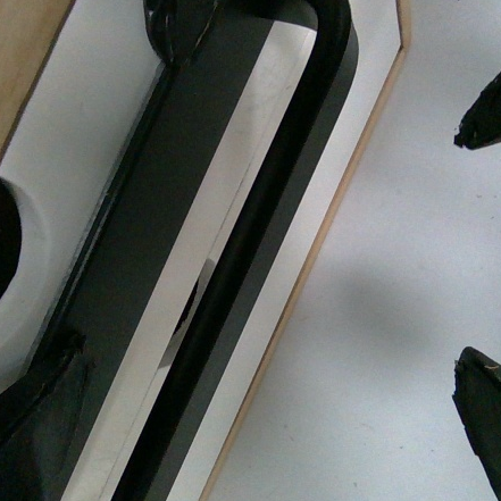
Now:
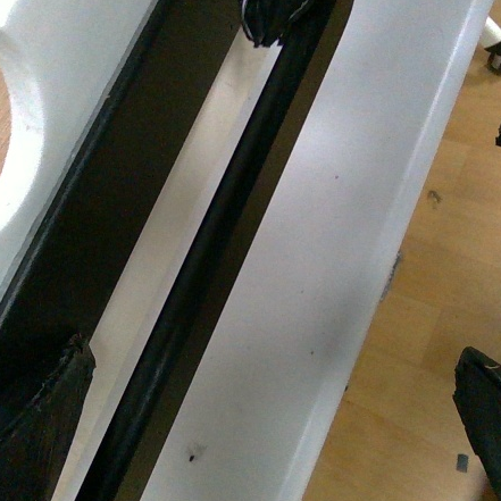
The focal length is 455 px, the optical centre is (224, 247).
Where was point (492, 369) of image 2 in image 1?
on the gripper
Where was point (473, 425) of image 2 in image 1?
on the gripper
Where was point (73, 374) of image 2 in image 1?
on the gripper
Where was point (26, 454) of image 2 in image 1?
on the gripper
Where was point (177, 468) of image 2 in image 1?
out of view
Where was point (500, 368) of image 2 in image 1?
on the gripper
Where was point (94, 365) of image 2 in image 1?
on the gripper
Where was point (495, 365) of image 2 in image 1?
on the gripper
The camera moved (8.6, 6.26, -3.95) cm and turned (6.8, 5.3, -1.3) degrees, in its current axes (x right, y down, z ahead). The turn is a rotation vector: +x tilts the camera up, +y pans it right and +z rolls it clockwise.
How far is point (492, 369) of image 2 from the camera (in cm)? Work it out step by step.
In image 1: it moves with the camera, so can't triangulate
Estimated depth ≈ 8.8 cm
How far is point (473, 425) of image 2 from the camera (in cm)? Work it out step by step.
In image 1: it moves with the camera, so can't triangulate
Estimated depth ≈ 9.2 cm
